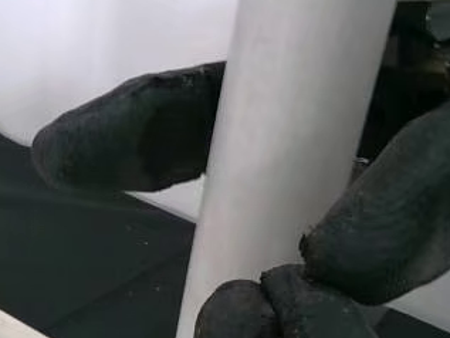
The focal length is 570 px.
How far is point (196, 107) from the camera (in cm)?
14.7
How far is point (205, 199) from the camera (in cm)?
14.7
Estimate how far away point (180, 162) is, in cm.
15.2
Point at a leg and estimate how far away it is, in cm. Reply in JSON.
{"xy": [297, 77], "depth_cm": 12.3}
